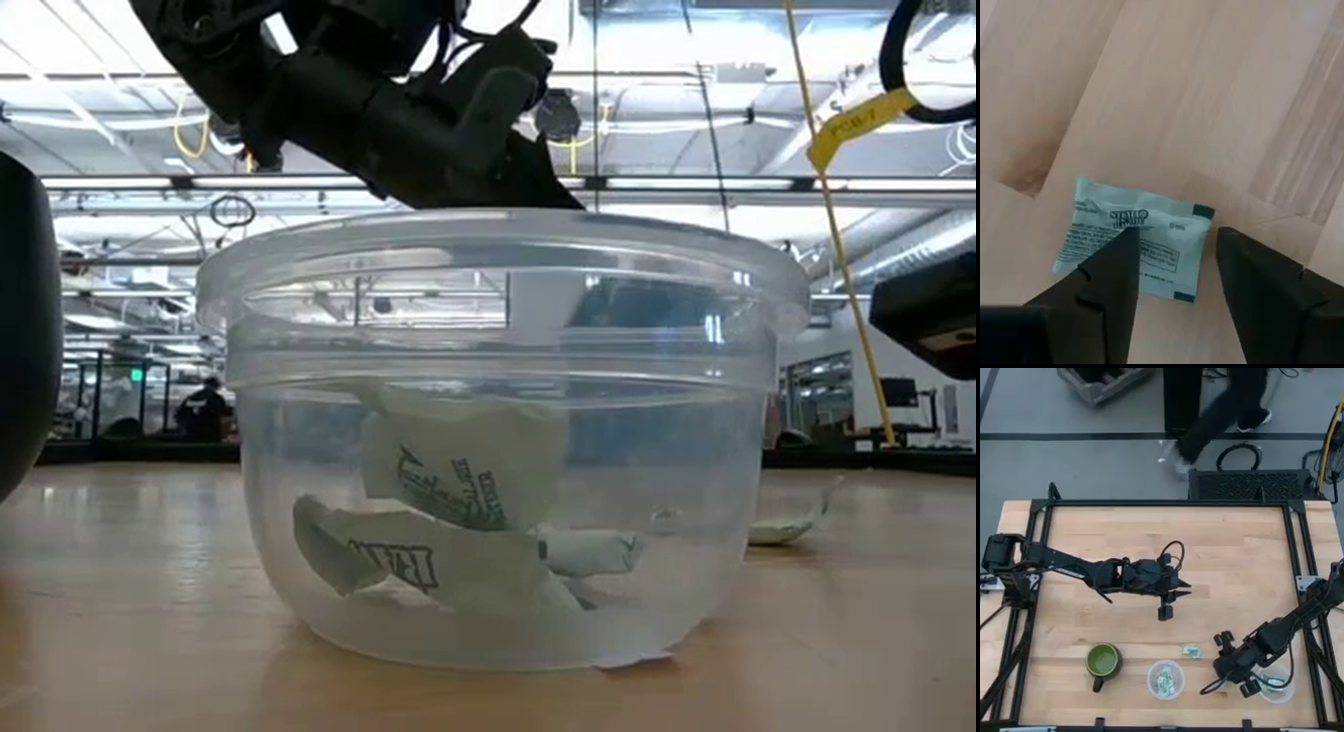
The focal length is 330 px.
Q: Is the packet at [1156, 227] within a radius of 20 millimeters around the gripper fingertips?
A. No
B. Yes
A: B
